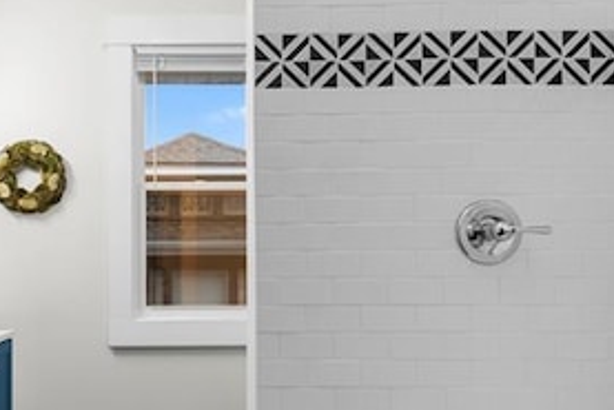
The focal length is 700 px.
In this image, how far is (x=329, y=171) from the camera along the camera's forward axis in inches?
71.2

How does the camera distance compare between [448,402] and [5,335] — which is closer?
[448,402]

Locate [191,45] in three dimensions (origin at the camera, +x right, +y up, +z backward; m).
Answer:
(-0.55, 0.74, -3.34)

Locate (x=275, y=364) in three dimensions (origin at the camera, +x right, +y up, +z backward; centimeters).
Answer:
(-8, -40, -174)

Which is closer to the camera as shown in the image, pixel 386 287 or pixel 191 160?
pixel 386 287

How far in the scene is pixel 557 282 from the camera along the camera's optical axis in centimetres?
187

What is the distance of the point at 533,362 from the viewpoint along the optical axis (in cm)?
185

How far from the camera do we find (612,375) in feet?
6.16

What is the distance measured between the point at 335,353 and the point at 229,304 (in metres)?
1.71

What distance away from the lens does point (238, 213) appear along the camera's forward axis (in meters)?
3.44

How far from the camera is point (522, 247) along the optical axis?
1862 mm

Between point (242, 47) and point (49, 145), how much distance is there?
39.6 inches

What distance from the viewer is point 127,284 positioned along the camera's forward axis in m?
3.14

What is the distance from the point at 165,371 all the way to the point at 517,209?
1.90 metres

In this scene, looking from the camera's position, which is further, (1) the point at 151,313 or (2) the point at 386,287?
(1) the point at 151,313

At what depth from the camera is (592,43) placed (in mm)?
1943

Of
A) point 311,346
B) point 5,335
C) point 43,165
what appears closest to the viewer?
point 311,346

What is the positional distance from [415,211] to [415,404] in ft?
1.56

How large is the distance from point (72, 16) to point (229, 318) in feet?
5.21

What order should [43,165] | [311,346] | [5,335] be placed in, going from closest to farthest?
[311,346] → [5,335] → [43,165]

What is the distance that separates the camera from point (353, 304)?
178 cm

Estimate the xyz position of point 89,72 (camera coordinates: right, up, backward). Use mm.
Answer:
(-1015, 619, -3221)

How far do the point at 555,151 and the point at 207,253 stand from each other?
190 centimetres
